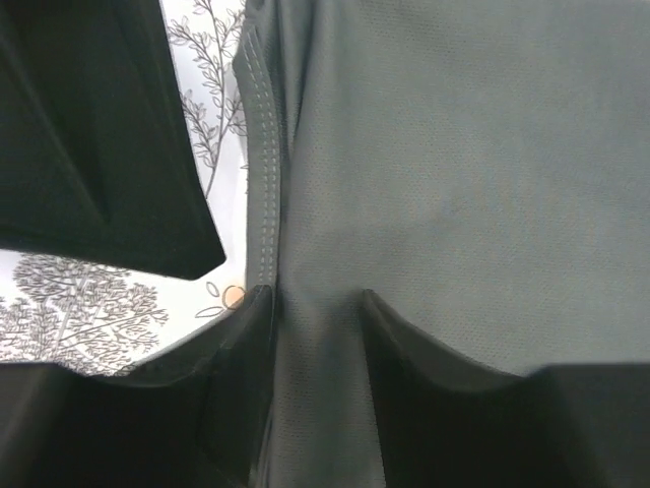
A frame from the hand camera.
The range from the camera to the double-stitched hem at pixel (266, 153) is 16 cm.
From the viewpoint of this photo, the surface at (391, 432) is 8 cm away.
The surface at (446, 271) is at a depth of 17 cm.
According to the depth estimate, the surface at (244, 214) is 16 cm from the camera.
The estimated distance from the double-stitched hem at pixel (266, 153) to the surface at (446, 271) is 9 cm.
